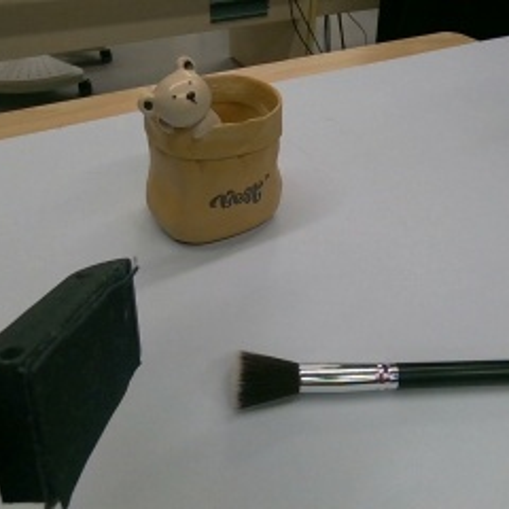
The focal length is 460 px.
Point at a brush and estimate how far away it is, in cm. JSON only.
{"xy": [274, 378], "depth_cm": 20.4}
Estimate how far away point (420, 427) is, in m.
0.203
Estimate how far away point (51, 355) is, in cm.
6.6
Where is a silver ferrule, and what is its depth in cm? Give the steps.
Position in the image: (321, 376)
Edges: (300, 377), (397, 377)
Span in the image = 397 - 300 = 97 px
Actual span: about 4.5 cm
Distance from the camera = focal length * actual span / span in the image = 460 * 4.5 / 97 = 21.3 cm
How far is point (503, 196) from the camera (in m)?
0.340
